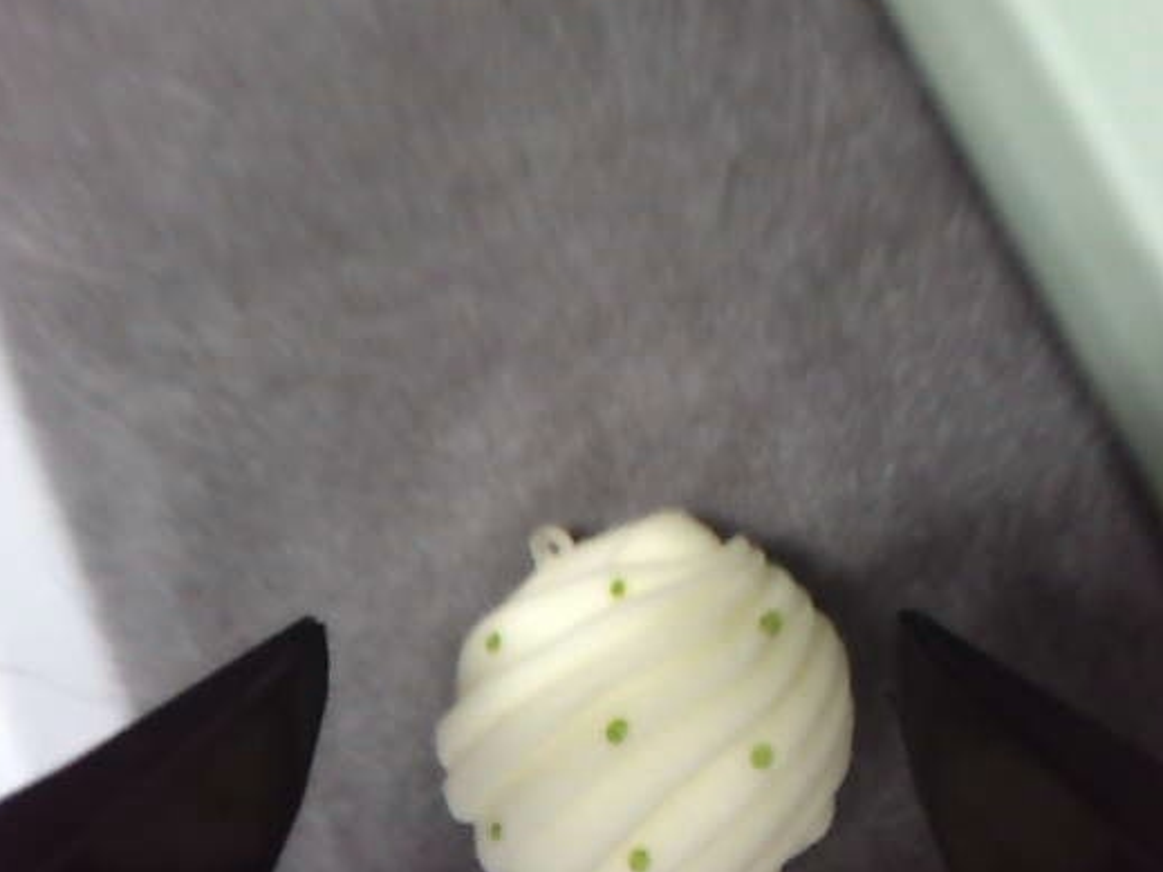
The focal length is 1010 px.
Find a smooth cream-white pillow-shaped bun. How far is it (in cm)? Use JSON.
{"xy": [644, 740], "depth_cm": 12.8}
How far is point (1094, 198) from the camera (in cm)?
11.8
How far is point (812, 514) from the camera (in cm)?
15.9
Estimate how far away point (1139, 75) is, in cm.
11.4
